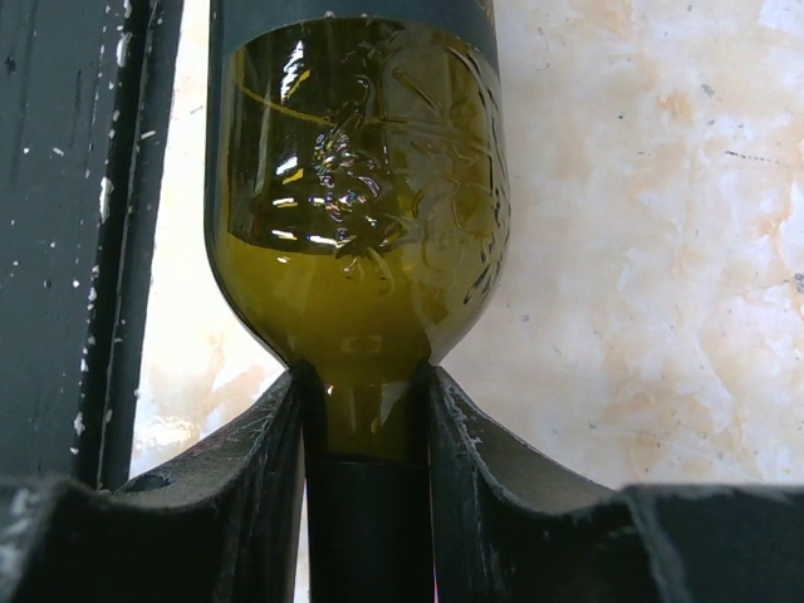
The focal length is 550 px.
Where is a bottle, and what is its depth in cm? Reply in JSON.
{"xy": [358, 187], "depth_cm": 11.1}
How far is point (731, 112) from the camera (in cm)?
21.8
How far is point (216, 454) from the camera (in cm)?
8.7
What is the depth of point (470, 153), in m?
0.119
